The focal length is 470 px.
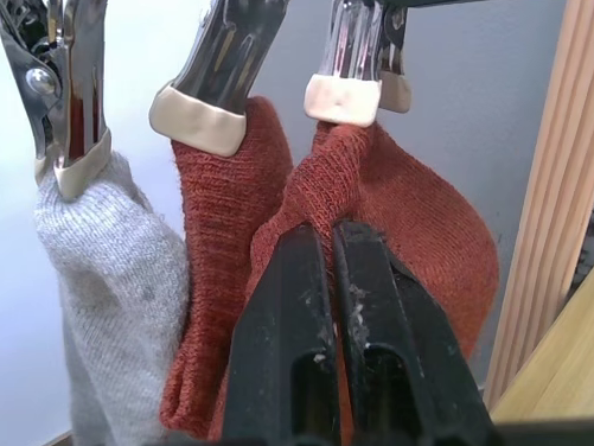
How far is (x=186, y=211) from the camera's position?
0.407 ft

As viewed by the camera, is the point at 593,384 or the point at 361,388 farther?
the point at 593,384

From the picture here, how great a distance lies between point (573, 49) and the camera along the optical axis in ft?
1.162

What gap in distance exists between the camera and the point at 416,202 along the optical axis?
0.125m

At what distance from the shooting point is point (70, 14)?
10.0cm

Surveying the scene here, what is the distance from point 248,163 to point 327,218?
0.108 ft

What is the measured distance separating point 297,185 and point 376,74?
0.035m

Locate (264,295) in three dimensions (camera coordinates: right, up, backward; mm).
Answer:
(-5, -12, -76)

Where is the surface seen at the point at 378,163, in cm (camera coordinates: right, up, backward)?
(2.1, 1.6, -12.2)

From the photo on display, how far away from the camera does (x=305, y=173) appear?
10.7 centimetres

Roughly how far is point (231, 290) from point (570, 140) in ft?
1.216

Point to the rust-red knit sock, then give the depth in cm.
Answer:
[410, 225], 12.2 cm

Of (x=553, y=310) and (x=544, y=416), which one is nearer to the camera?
(x=544, y=416)

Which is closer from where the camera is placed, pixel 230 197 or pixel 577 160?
pixel 230 197

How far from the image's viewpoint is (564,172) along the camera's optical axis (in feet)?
1.328

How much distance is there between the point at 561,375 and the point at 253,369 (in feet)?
1.250

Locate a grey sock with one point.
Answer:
(120, 285)

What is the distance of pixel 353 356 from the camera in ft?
0.218

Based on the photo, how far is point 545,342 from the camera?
403 mm
